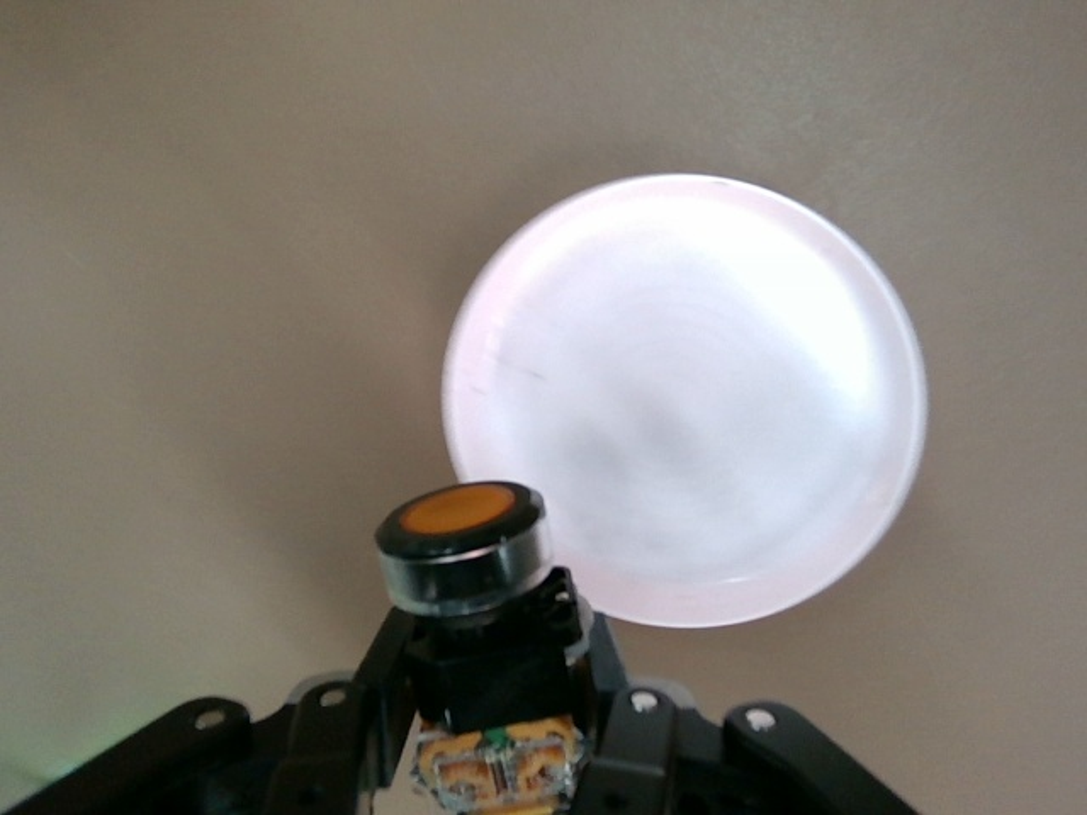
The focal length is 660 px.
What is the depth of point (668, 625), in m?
0.279
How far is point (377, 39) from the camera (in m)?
0.265
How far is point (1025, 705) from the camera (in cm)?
26.7
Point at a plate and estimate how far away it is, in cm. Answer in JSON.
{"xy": [681, 355], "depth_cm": 26.2}
